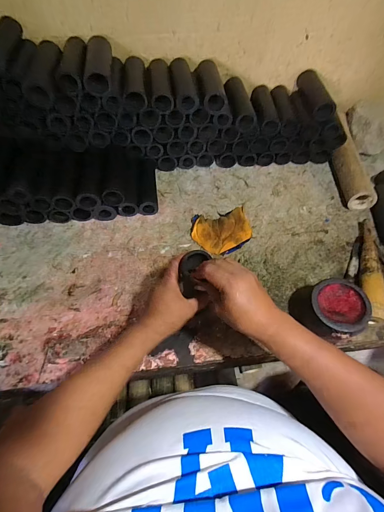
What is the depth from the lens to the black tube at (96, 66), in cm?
67.9
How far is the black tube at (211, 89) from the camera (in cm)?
73.3
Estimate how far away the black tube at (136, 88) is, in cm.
72.2
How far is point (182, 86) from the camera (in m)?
0.702
